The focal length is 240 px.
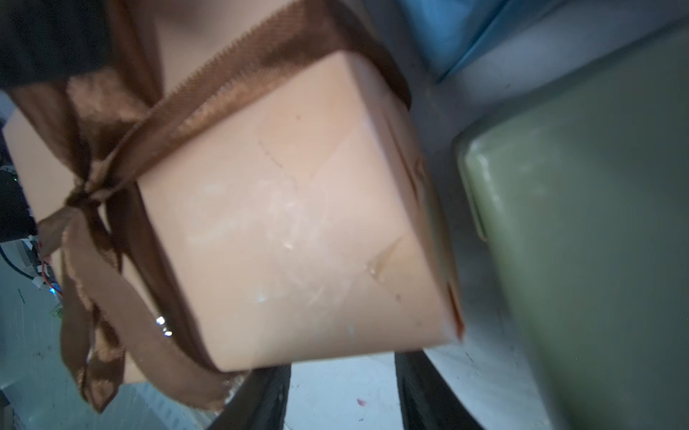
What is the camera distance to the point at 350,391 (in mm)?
145

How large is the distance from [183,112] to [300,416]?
0.19 meters

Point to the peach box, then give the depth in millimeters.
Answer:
(298,223), 61 millimeters

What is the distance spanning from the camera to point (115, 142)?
0.07m

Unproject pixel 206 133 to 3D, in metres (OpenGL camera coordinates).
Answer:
(-0.035, 0.019, -0.064)

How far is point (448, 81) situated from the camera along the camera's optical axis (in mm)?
99

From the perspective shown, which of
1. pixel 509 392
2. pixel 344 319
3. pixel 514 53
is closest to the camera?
pixel 344 319

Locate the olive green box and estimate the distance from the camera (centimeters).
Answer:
[578, 223], 4.2 centimeters

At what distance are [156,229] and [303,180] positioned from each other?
0.05m

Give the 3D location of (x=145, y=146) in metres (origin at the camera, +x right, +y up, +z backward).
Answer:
(-0.054, 0.016, -0.067)

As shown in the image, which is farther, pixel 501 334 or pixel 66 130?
pixel 501 334

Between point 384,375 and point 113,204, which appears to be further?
point 384,375

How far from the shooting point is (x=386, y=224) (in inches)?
2.13

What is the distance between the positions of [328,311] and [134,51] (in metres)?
0.08

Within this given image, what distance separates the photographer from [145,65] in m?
0.07

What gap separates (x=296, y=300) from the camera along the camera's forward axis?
0.211ft

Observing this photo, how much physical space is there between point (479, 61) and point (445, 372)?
0.436 ft

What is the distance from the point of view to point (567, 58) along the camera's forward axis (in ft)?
0.28

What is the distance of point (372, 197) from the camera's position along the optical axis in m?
0.05
